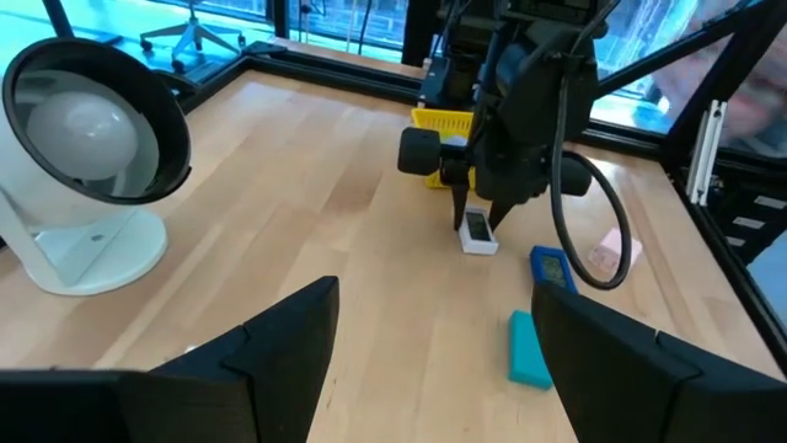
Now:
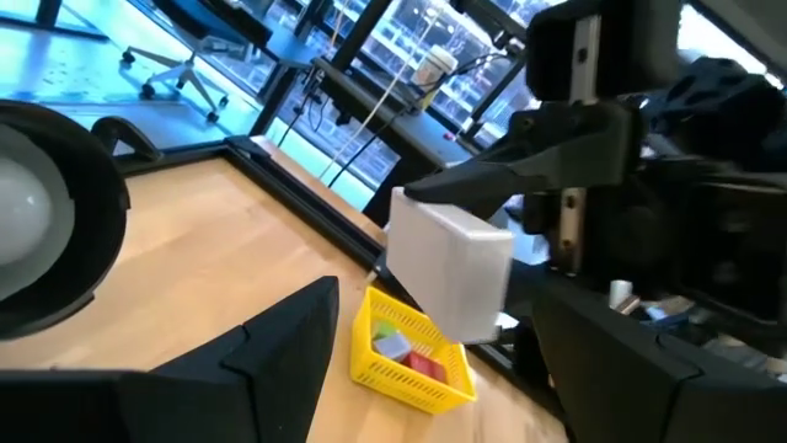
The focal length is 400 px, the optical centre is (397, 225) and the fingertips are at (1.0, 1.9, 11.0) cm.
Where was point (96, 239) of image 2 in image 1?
[174, 141]
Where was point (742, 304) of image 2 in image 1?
out of view
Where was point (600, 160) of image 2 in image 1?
out of view
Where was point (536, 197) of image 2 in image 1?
out of view
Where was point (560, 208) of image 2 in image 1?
out of view
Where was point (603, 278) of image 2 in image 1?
out of view
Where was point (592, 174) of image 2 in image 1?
out of view
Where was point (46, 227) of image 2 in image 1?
[133, 133]
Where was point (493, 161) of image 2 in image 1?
out of view
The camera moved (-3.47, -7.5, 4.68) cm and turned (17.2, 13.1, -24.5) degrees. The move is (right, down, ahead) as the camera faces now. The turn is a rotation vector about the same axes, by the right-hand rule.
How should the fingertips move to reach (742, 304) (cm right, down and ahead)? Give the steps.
Match in image 1: out of view, so can't triangulate
Depth ≈ 13.6 cm
Right of the camera ≈ 11.9 cm
Down from the camera ≈ 2.7 cm
Offset = (right, down, depth) − fingertips = (11.9, 2.7, 13.6) − (1.0, 1.9, 11.0) = (10.9, 0.8, 2.6) cm
Is that point where the fingertips would close? no
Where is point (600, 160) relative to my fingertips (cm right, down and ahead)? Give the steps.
Match in image 1: out of view, so can't triangulate
Depth ≈ 14.6 cm
Right of the camera = (x − centre x) × depth / focal length = (600 − 397) × 14.6 / 400 = 7.4 cm
Down from the camera = (y − centre y) × depth / focal length = (160 − 225) × 14.6 / 400 = -2.4 cm
Offset = (right, down, depth) − fingertips = (7.4, -2.4, 14.6) − (1.0, 1.9, 11.0) = (6.4, -4.3, 3.6) cm
Is that point where the fingertips would close? no
